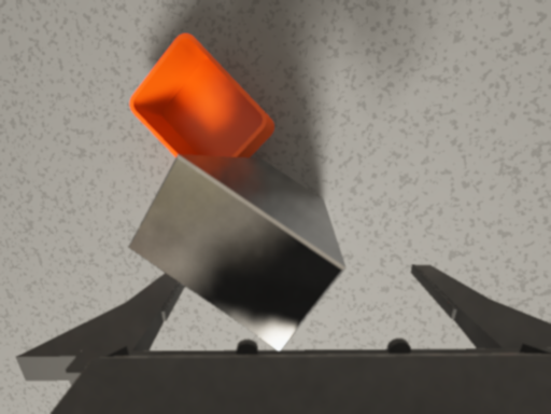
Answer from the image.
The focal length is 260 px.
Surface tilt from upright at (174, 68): 0°
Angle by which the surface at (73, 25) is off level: 0°
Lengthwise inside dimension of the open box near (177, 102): 68 millimeters
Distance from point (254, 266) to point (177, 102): 164 millimeters
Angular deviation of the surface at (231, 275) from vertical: 90°
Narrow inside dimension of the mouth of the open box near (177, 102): 54 millimeters
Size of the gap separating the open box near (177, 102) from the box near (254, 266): 7 millimeters
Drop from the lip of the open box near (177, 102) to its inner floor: 32 millimeters
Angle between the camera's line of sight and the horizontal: 77°
